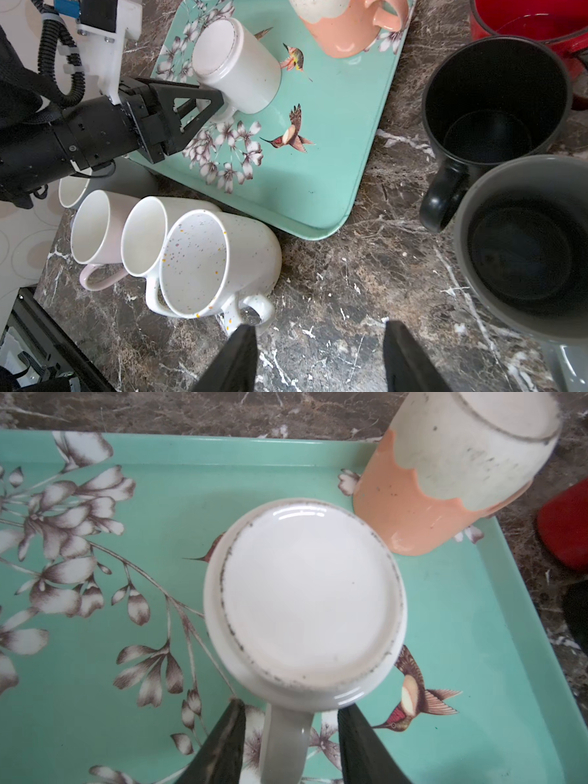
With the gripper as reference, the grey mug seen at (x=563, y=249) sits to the right.
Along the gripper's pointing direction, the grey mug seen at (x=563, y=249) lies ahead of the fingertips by 102 millimetres.
